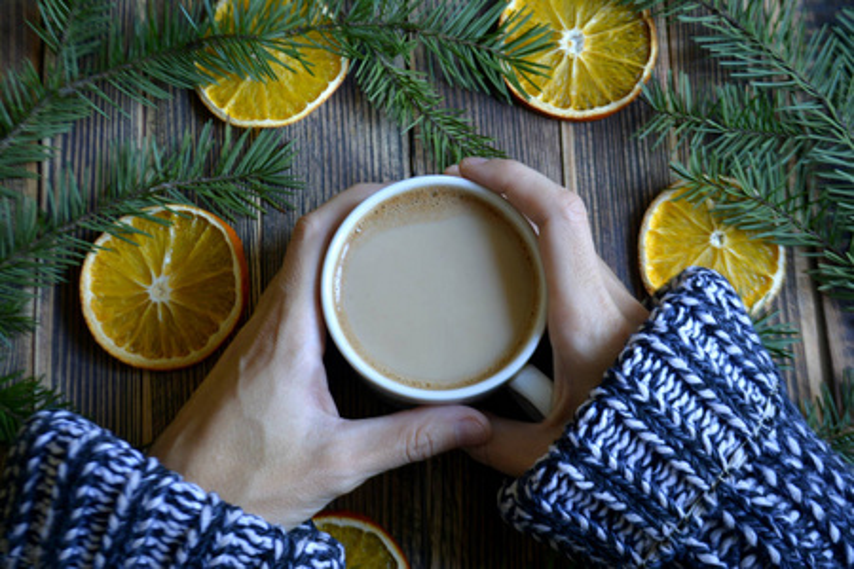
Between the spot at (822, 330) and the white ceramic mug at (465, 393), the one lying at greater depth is the spot at (822, 330).
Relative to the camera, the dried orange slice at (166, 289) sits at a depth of 19.5 inches.
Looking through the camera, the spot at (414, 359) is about 17.7 inches away.
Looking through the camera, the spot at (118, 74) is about 19.6 inches away.
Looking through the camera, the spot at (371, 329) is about 17.8 inches away.
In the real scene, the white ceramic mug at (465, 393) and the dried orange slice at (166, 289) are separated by 5.5 inches, point to point.
